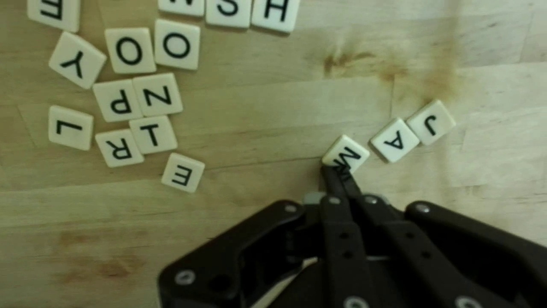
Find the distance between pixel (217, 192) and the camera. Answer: 7 inches
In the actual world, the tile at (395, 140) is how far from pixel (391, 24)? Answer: 2 inches
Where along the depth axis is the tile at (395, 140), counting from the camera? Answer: 6 inches
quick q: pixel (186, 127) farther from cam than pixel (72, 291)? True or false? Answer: False
